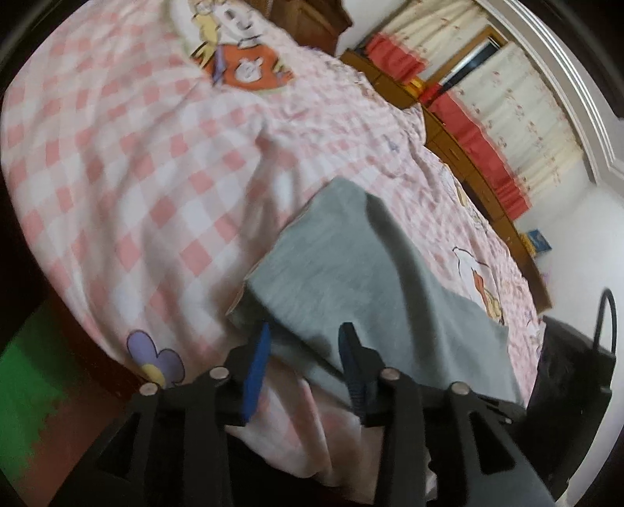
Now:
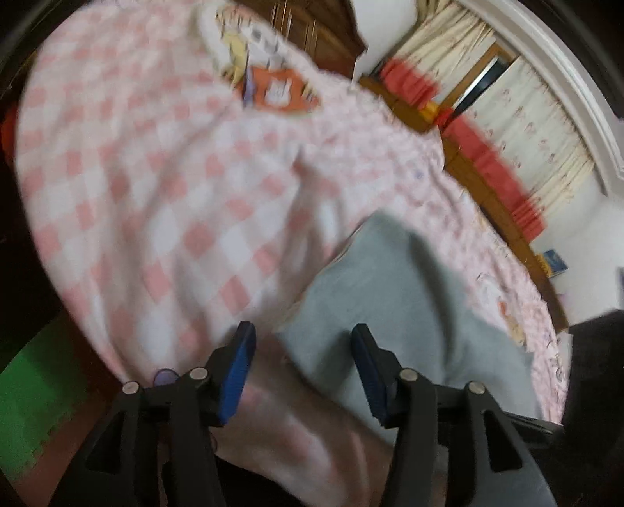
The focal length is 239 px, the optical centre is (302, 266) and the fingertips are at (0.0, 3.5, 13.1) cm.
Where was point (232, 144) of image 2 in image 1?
[198, 123]
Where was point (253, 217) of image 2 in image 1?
[213, 189]
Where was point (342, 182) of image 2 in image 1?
[301, 153]
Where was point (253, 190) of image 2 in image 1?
[215, 165]
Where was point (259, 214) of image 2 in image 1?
[219, 186]
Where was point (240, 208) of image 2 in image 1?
[202, 181]
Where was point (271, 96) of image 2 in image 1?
[241, 73]
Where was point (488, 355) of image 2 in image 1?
[461, 330]
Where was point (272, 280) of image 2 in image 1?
[231, 245]
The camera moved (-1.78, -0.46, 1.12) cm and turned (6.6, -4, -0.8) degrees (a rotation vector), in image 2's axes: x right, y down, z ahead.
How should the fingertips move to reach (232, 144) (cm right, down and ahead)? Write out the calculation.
In image 1: (198, 123)
Lens distortion: too large to triangulate
Estimated depth ≈ 15.8 cm
Right of the camera ≈ -5.2 cm
Down from the camera ≈ -9.1 cm
Offset = (right, down, depth) − fingertips = (-5.2, -9.1, 15.8) − (0.0, 3.5, 13.1) = (-5.2, -12.6, 2.7) cm
Would closing now pinch that exact spot? no
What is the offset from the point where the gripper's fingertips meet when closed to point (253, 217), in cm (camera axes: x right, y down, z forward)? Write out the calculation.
In image 1: (213, 189)
Lens distortion: too large to triangulate
Estimated depth ≈ 14.9 cm
Right of the camera = (x − centre x) × depth / focal length = (253 − 302) × 14.9 / 239 = -3.1 cm
Down from the camera = (y − centre y) × depth / focal length = (217 − 266) × 14.9 / 239 = -3.1 cm
Offset = (right, down, depth) − fingertips = (-3.1, -3.1, 14.9) − (0.0, 3.5, 13.1) = (-3.1, -6.6, 1.8) cm
Would closing now pinch that exact spot? no
